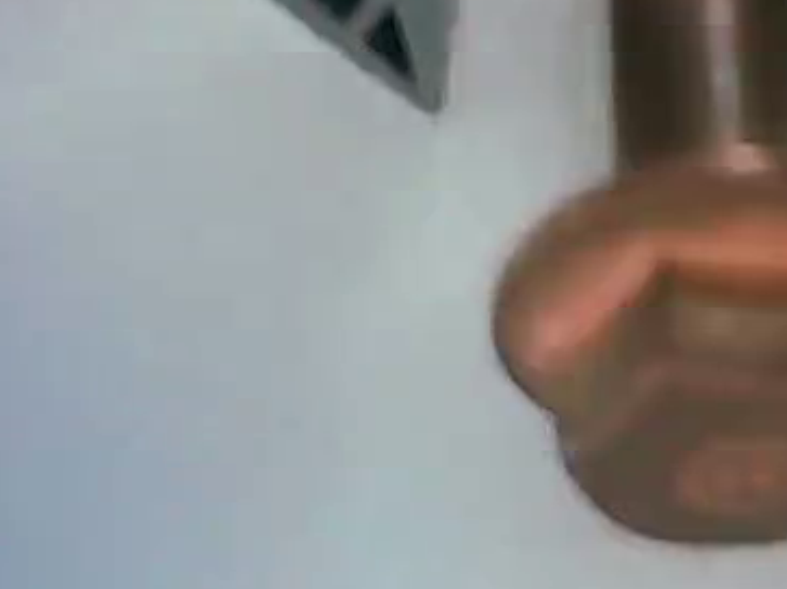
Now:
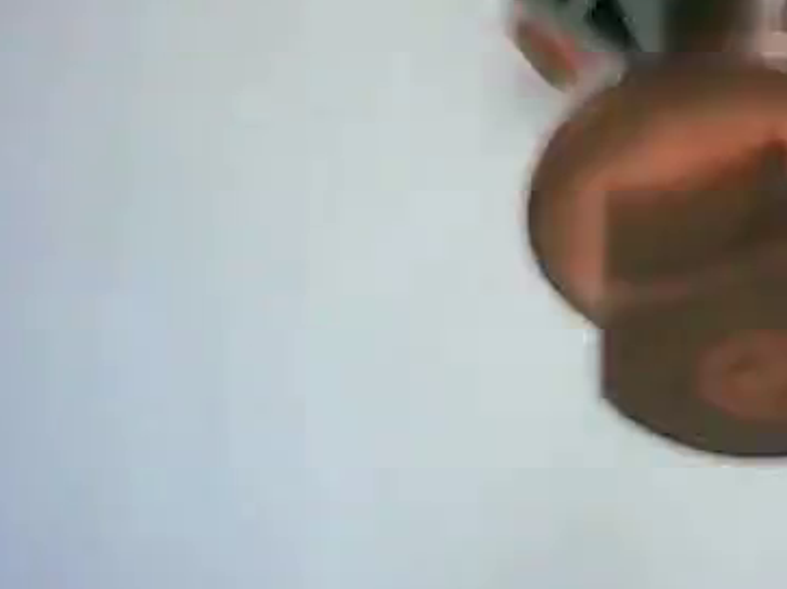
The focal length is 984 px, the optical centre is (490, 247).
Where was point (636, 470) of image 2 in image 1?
out of view
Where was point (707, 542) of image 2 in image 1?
out of view
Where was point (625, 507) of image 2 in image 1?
out of view
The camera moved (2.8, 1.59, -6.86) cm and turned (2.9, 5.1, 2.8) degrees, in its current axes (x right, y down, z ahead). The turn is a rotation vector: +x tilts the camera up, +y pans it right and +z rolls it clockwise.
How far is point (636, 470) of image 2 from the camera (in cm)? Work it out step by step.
Same point in image 1: out of view, so can't triangulate
Depth ~ 23.0 cm
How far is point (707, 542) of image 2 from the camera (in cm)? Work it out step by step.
Same point in image 1: out of view, so can't triangulate
Depth ~ 24.0 cm
